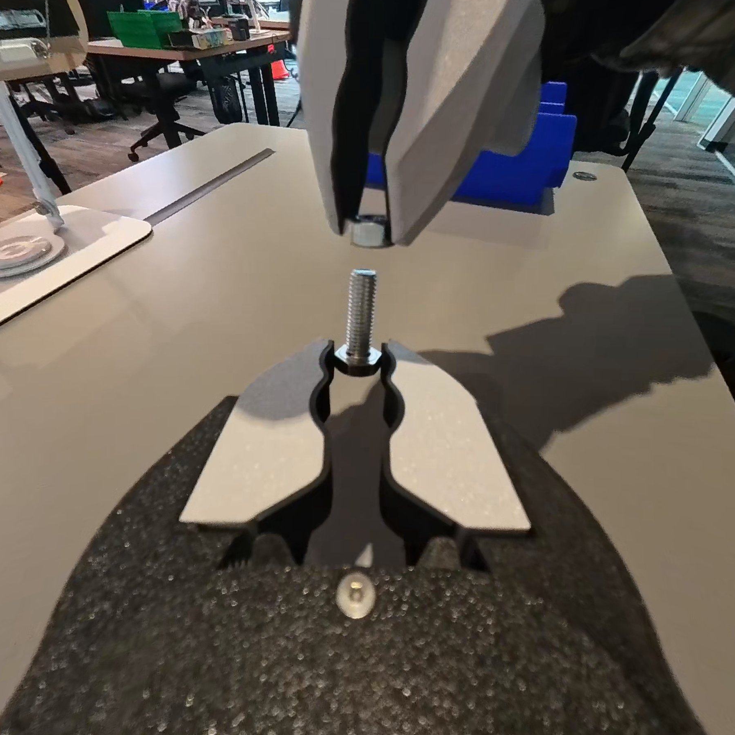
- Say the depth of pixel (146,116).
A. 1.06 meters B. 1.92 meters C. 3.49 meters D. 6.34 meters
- C. 3.49 meters
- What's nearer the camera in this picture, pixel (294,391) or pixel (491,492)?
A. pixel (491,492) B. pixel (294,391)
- A. pixel (491,492)
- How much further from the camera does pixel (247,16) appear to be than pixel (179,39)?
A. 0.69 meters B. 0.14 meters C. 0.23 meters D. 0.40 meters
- A. 0.69 meters
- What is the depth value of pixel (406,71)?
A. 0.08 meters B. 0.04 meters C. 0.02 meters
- A. 0.08 meters
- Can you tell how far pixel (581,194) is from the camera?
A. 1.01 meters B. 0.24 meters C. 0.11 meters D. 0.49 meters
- D. 0.49 meters
